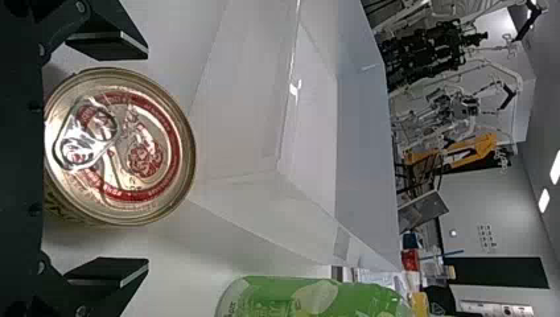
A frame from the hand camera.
Q: Range to the round can at column 122, row 149? Use cm. Round it.
A: It's roughly 14 centimeters from the lens.
Q: Based on this photo, what's the distance between the round can at column 122, row 149 and the green bottle at column 291, row 299? Use cm. Round it.
A: My estimate is 13 centimeters.
Q: In the actual world, the table at column 178, row 251 is how far from the translucent white bin at column 247, row 132? Use cm. Round it.
A: It's about 9 centimeters.
